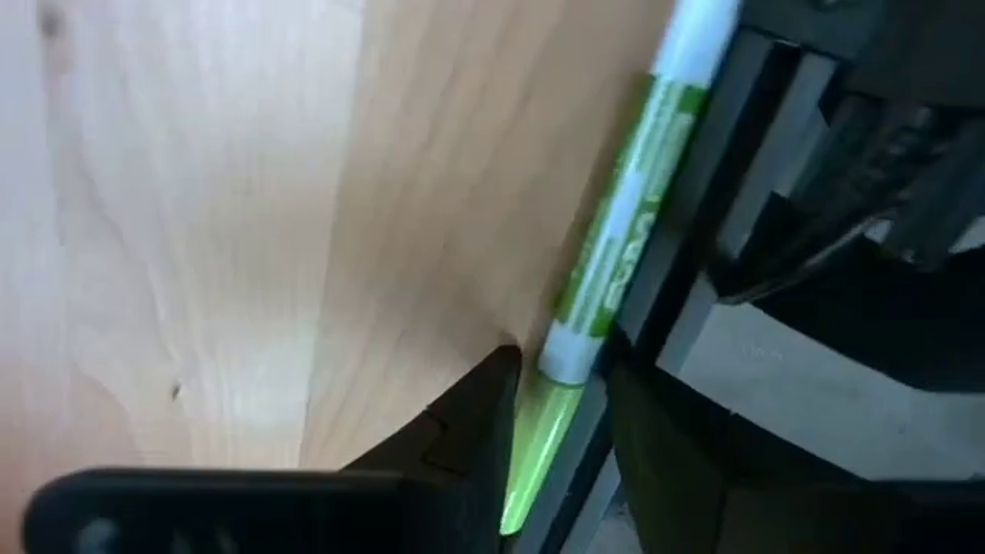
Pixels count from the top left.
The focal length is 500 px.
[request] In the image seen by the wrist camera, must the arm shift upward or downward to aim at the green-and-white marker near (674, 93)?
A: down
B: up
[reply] B
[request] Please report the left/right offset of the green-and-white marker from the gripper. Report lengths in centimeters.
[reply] right 1.7 cm
